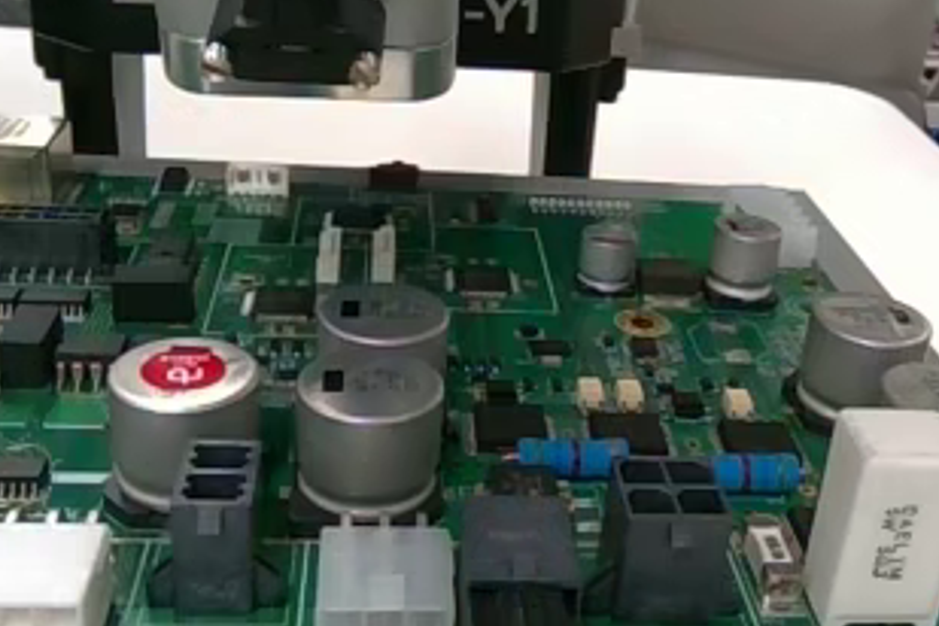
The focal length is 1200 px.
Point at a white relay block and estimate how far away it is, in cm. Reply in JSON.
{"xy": [891, 509], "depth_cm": 12.6}
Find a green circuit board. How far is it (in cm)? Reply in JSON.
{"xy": [533, 244], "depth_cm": 22.5}
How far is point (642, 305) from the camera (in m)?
0.21
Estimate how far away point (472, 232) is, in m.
0.23
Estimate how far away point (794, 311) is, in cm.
21.0
